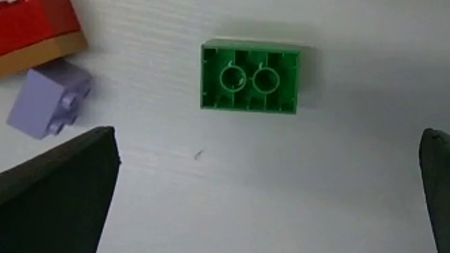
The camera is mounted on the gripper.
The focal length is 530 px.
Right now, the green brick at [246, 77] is 11cm from the gripper tips.
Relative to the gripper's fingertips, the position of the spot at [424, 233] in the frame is lower.
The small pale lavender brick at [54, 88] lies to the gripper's left.
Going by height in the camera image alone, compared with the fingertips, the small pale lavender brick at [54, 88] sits higher.
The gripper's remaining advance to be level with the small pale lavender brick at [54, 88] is 8cm.
